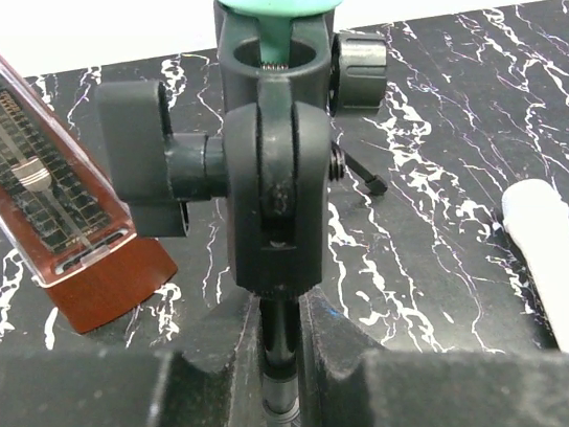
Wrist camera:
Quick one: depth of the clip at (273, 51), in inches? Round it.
4
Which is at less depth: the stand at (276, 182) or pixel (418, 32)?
stand at (276, 182)
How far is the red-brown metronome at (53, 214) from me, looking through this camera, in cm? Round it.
26
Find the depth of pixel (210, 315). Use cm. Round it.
10
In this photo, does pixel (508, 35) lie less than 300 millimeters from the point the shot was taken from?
nope
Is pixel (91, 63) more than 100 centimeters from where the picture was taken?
nope
